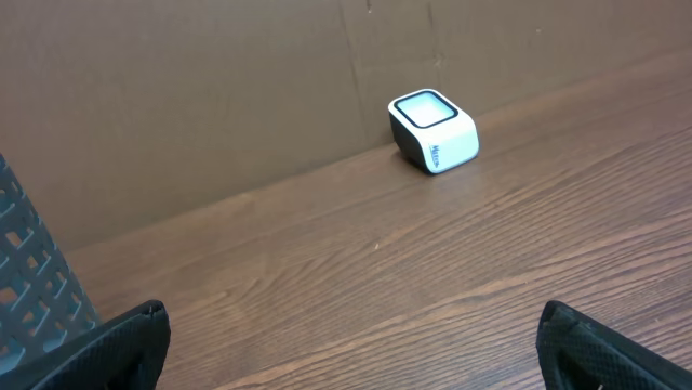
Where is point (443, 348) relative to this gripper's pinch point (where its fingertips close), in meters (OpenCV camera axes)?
(0.075, 0.083, 0.175)

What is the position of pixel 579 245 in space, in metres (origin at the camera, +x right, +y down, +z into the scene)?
(0.215, 0.045, 0.323)

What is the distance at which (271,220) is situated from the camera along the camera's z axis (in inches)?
20.11

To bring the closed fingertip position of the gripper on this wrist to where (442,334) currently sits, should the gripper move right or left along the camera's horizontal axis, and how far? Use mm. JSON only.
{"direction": "right", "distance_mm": 77}

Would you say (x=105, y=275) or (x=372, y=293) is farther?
(x=105, y=275)

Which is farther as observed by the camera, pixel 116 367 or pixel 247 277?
pixel 247 277

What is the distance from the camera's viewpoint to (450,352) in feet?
0.869

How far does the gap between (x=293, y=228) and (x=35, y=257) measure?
0.898 ft

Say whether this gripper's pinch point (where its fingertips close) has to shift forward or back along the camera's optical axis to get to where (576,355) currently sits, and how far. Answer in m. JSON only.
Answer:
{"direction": "back", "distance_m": 0.025}

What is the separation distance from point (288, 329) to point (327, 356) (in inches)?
2.09

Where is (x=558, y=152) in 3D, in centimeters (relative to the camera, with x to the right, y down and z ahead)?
(28.7, -6.0, 47.4)

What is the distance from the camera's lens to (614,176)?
398 millimetres

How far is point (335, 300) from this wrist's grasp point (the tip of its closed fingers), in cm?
25.5

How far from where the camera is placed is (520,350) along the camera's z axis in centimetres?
25.3

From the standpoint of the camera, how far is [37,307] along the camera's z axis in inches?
9.21

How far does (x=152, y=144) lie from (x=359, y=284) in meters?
0.438

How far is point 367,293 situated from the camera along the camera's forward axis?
0.341m

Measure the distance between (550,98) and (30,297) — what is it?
0.754 m

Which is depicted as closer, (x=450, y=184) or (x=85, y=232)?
(x=450, y=184)

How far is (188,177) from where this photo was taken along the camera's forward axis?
611 millimetres

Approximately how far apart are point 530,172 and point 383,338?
296 millimetres

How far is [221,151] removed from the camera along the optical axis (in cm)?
60.3

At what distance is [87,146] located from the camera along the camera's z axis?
560 mm

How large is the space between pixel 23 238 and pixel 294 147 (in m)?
0.421

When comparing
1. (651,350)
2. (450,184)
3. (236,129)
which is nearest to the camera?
(651,350)

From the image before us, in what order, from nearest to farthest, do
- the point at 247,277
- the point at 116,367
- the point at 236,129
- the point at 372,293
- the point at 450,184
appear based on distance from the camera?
the point at 116,367
the point at 372,293
the point at 247,277
the point at 450,184
the point at 236,129

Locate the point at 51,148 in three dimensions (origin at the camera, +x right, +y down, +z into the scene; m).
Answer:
(-0.470, -0.075, 0.551)
